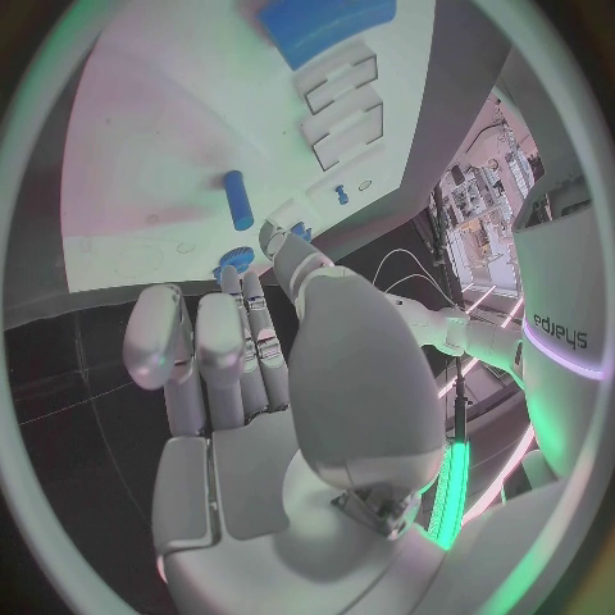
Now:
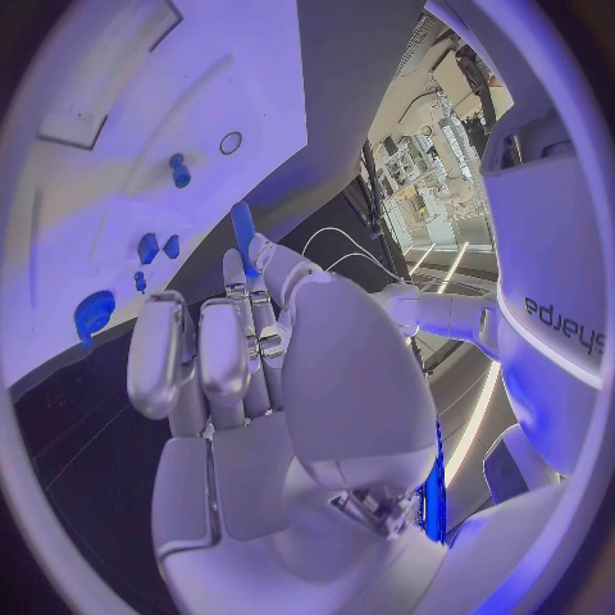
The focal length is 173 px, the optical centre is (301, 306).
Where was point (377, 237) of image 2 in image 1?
[438, 265]
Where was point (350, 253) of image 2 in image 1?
[414, 273]
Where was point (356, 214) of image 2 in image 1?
[422, 241]
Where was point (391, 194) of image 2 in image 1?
[455, 224]
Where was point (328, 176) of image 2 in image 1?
[406, 207]
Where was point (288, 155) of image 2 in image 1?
[387, 193]
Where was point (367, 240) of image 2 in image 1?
[430, 266]
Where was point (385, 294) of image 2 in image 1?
[440, 313]
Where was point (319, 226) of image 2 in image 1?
[391, 246]
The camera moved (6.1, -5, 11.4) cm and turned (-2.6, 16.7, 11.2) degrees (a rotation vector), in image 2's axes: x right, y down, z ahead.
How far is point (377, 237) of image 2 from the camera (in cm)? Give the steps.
Same point in image 1: (438, 265)
Lens distortion: too large to triangulate
Depth ≈ 64.9 cm
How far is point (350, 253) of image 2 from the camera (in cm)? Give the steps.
Same point in image 1: (414, 273)
Lens distortion: too large to triangulate
Depth ≈ 65.5 cm
